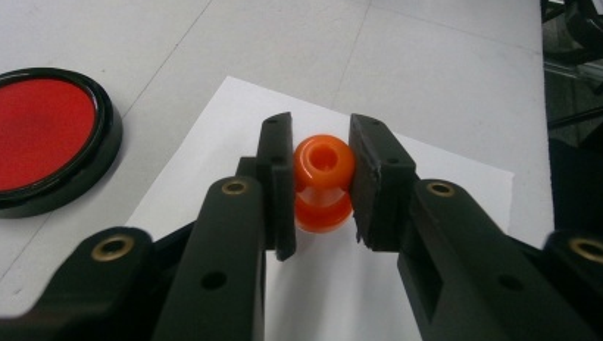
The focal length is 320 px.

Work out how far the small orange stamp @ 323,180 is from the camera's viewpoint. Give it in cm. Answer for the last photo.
It's about 9.5 centimeters away.
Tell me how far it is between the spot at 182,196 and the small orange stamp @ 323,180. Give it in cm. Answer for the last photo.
The distance is about 6.8 centimeters.
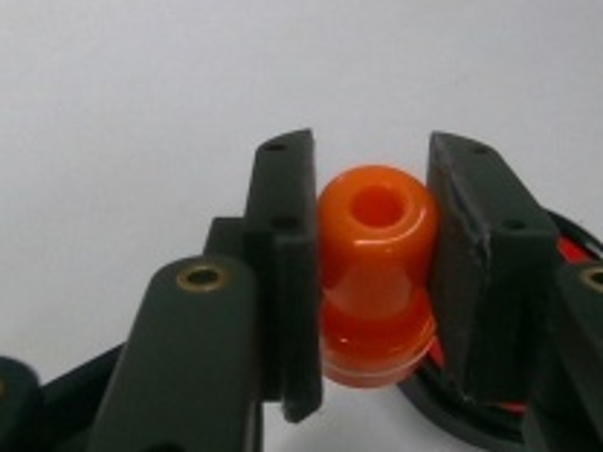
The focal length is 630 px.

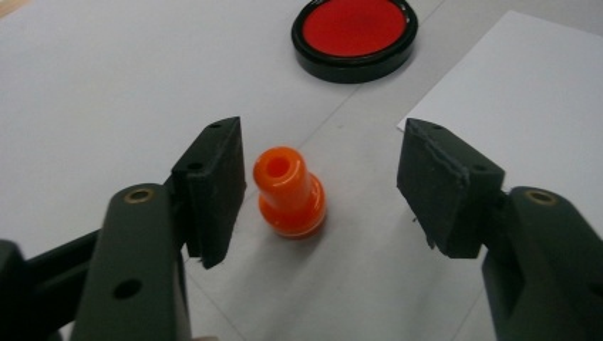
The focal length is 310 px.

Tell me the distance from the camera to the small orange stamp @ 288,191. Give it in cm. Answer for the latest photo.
9.9 centimeters from the camera.
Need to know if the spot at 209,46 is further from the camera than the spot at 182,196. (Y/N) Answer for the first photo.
Y
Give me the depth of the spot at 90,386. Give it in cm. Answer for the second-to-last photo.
The depth is 7.5 centimeters.
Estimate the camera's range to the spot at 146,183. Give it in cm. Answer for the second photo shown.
Somewhere near 18.5 centimeters.
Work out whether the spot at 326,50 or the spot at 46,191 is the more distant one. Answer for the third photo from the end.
Looks like the spot at 326,50.
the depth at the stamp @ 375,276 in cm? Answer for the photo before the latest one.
9.9 centimeters, roughly.
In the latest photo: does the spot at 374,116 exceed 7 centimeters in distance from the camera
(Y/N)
Y
